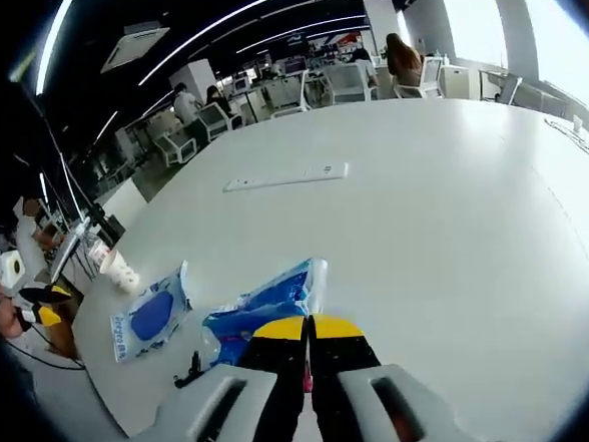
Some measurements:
Judging by eye, the spot at pixel (240, 292) is 10.2in from the camera.
From the viewpoint of this photo, the spot at pixel (345, 223) is 11.6in away.
In this image, the spot at pixel (191, 154) is behind the spot at pixel (468, 165) by roughly 98.0in.
The spot at pixel (130, 144) sits 142.8in from the camera.
The spot at pixel (203, 117) sits 101.6in from the camera.
The real-world distance between the spot at pixel (203, 117) and the spot at pixel (345, 223) is approximately 119.9in.
The distance from the camera to the spot at pixel (257, 183) comes out to 18.2in.
